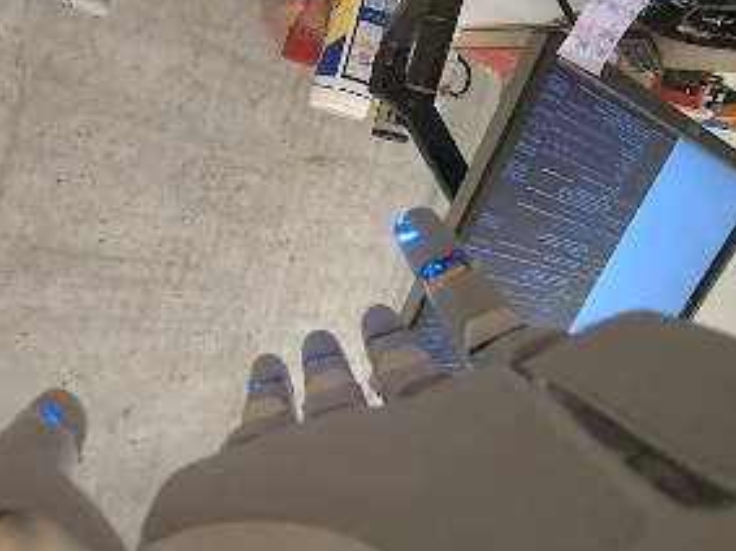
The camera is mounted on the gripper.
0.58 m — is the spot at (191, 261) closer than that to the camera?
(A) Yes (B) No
(B)
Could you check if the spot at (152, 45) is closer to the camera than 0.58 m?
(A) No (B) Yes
(A)
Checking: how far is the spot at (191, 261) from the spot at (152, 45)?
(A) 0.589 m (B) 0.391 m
(B)
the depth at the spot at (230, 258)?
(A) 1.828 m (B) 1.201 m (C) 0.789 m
(B)
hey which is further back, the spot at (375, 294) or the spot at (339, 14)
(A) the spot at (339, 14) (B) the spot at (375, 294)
(B)
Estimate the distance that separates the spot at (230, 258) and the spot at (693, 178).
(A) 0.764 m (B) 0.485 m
(A)
